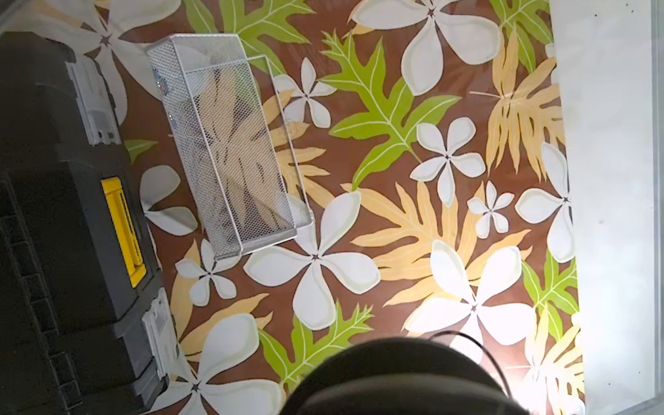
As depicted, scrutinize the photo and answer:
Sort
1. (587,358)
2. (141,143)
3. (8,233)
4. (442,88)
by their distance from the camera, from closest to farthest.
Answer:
(8,233) < (141,143) < (442,88) < (587,358)

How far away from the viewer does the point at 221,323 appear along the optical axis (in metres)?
0.747

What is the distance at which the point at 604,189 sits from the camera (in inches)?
33.19

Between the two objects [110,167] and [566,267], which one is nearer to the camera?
[110,167]

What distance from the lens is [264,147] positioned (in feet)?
2.461

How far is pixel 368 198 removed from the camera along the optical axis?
0.772 m

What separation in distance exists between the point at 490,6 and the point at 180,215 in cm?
63.3

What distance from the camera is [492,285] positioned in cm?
80.5

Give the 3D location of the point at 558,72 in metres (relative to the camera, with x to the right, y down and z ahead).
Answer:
(0.443, -0.246, 0.824)

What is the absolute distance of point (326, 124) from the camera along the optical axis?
0.762 m

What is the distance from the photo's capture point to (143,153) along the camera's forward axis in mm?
732

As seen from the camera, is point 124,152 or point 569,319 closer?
point 124,152

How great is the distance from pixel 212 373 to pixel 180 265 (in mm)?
174

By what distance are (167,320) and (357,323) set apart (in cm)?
30.0

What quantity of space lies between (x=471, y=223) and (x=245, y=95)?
43.6 centimetres

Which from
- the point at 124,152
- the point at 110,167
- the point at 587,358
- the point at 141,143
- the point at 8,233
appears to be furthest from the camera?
the point at 587,358

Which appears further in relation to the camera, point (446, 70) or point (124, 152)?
point (446, 70)

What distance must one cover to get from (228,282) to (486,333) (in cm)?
47.9

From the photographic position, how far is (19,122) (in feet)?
1.630

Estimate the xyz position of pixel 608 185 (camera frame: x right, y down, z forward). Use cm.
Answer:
(57.9, -4.6, 84.5)

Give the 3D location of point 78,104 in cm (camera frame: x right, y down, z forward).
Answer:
(-26.0, -9.8, 53.5)

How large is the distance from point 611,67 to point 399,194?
512 mm

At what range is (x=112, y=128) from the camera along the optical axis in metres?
0.646
